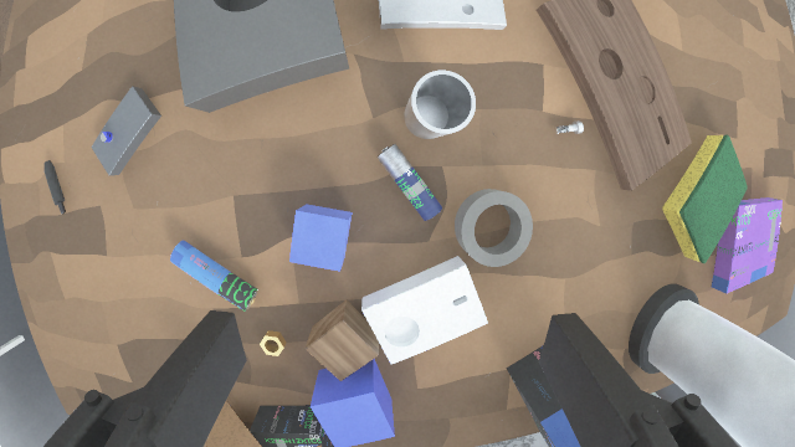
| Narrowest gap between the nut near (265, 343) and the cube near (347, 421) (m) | 0.032 |
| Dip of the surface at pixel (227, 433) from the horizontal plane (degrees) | 90 |
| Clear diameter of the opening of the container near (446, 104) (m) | 0.027 |
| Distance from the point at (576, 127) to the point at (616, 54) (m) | 0.071 |
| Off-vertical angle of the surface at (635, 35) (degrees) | 90 |
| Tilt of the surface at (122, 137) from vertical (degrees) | 90 |
